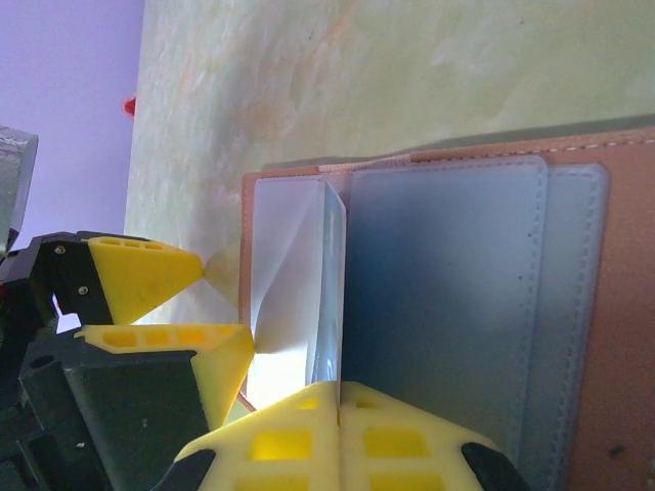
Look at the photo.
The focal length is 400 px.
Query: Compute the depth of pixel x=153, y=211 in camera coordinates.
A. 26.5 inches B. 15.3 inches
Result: B
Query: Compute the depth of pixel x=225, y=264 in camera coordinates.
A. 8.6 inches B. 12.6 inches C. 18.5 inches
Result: A
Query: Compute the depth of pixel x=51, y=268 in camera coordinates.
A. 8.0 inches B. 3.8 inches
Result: A
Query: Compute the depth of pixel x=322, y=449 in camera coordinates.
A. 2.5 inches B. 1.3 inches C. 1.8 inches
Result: A
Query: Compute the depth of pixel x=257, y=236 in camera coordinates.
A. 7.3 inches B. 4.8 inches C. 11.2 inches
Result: A
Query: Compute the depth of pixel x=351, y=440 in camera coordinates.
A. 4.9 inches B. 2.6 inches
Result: B
